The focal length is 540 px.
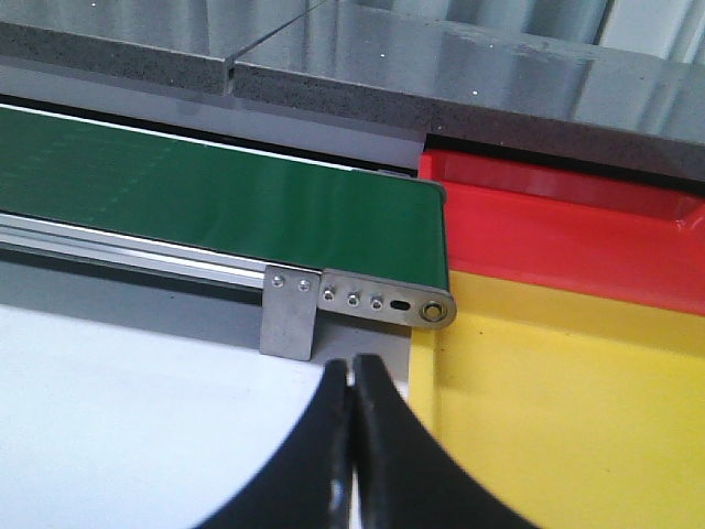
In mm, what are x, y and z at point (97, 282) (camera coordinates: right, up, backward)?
(-179, -22, -389)

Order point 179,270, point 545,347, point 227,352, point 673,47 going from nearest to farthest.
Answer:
point 179,270 < point 227,352 < point 545,347 < point 673,47

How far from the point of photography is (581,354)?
1.284 ft

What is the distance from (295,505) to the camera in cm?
6.5

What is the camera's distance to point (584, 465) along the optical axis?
30.8 cm

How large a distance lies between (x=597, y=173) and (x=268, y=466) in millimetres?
614

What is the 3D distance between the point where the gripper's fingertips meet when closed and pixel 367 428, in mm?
31

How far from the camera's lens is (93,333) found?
0.35 m

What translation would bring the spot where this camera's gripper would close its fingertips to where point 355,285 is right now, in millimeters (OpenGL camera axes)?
(1, 12, -200)

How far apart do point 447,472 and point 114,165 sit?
0.38 meters

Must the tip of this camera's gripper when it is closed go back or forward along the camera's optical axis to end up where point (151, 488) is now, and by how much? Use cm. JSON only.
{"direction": "forward", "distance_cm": 14.9}

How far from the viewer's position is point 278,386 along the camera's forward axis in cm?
33.1

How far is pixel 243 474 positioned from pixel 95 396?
98 millimetres

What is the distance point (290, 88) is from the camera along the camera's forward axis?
1.923 feet

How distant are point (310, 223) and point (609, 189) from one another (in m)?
0.40

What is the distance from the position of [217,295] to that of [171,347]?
60 mm

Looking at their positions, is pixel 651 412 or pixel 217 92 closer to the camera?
pixel 651 412

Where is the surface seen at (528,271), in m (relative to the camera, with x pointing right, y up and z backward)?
(0.157, -0.017, -0.475)

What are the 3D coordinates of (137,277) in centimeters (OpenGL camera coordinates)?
(-15.6, -1.9, -40.1)

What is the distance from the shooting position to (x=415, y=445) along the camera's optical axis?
7.9cm

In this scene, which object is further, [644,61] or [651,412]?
[644,61]

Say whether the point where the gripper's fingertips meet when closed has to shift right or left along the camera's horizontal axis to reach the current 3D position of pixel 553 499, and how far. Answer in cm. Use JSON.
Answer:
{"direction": "right", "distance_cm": 10.4}

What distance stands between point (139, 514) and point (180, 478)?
2.4cm

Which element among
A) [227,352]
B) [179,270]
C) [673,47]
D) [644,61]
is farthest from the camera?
[673,47]

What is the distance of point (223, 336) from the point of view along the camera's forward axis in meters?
0.36

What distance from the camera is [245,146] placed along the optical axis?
641 millimetres

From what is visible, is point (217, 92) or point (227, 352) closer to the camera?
point (227, 352)
